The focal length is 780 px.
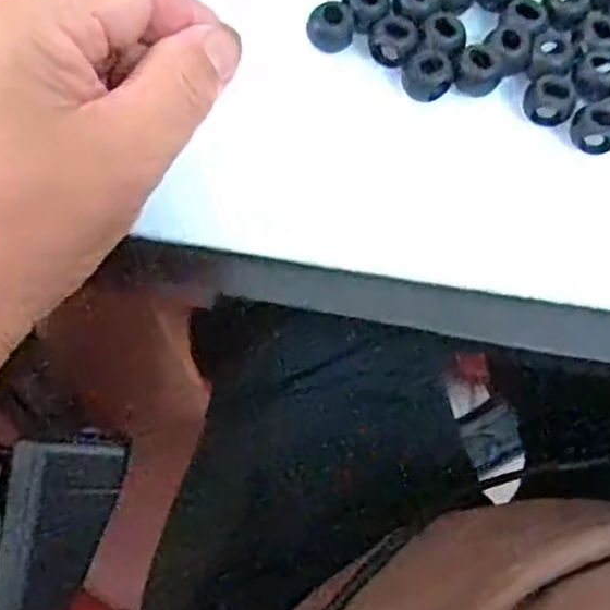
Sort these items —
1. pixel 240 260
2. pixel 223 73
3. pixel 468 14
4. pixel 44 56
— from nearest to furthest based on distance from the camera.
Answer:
1. pixel 44 56
2. pixel 223 73
3. pixel 240 260
4. pixel 468 14

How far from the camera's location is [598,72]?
286mm

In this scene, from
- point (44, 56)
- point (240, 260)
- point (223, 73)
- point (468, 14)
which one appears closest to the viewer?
point (44, 56)

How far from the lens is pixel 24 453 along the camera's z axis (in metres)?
0.205

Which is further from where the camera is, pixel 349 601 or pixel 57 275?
pixel 349 601

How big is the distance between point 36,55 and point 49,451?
0.102 meters

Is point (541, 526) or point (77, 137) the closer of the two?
point (77, 137)

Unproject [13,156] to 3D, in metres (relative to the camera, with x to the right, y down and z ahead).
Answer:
(-0.071, -0.036, 0.190)

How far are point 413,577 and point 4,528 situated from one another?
0.154m

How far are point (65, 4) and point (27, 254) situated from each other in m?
0.064

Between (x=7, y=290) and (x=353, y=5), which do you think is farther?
(x=353, y=5)

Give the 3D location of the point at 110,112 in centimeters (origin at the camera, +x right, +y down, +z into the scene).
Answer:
(-5.0, -5.0, 20.2)

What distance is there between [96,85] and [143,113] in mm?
14

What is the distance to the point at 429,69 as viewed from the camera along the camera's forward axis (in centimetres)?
27.8

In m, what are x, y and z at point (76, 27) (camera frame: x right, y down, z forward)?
(-0.058, -0.070, 0.199)

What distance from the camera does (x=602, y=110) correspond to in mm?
273

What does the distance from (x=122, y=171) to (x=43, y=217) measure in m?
0.023

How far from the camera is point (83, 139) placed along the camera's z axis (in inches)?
7.69

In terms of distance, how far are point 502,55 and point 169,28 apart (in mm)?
124

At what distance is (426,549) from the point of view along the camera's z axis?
0.304 m

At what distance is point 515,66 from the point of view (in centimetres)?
28.3

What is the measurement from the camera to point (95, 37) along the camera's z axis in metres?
0.204

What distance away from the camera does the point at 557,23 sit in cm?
29.4
